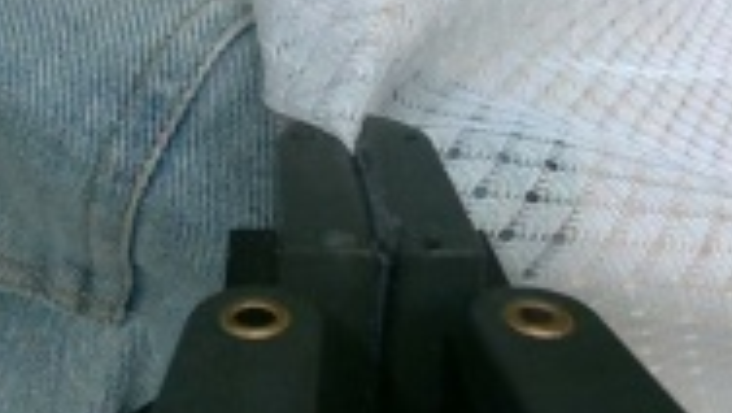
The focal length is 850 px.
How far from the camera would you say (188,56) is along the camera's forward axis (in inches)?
5.05

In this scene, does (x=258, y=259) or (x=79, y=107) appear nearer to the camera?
(x=258, y=259)

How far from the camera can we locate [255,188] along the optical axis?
0.413 ft

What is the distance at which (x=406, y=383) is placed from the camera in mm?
84

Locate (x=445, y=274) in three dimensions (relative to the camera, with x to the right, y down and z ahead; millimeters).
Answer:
(7, 6, 82)

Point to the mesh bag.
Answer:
(710, 17)

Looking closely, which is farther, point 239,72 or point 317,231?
point 239,72

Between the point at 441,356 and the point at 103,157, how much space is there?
0.061m

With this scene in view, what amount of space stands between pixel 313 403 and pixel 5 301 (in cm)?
9.0

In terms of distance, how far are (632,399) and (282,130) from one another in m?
0.067

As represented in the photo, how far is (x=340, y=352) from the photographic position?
3.26 inches

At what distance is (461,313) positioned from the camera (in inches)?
3.25

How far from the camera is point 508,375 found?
6.8 cm

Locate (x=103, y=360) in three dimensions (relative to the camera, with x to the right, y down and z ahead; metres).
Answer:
(-0.042, 0.024, 0.132)

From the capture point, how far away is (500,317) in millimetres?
75

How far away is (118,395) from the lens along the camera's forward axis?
0.132 meters
